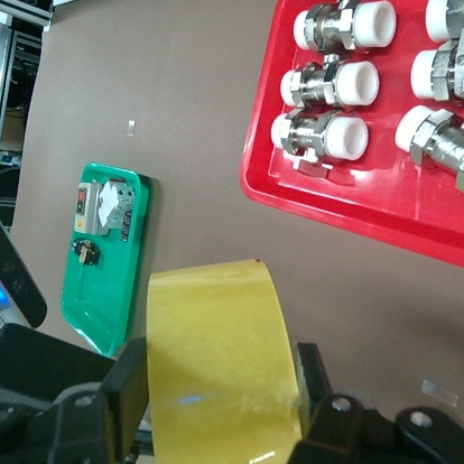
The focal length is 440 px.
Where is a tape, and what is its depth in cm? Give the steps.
Location: (220, 350)
Opposite edges: (148, 377), (294, 364)
Apparent size = sqrt((294 - 148)^2 + (377 - 364)^2) = 147 px
Real size ≈ 4.9 cm
Distance from the camera = focal length * real size / apparent size = 440 * 4.9 / 147 = 14.7 cm
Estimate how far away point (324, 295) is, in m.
0.46
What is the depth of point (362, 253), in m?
0.43
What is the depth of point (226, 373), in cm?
14.2
